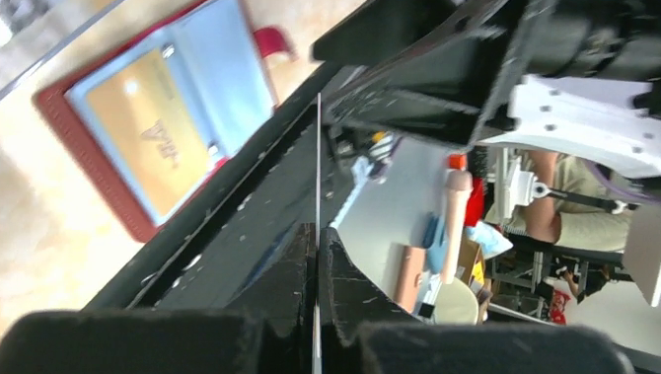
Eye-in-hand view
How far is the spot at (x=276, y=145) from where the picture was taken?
about 15.0 inches
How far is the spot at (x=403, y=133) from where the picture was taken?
about 9.0 inches
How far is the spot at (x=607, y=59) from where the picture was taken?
about 9.4 inches
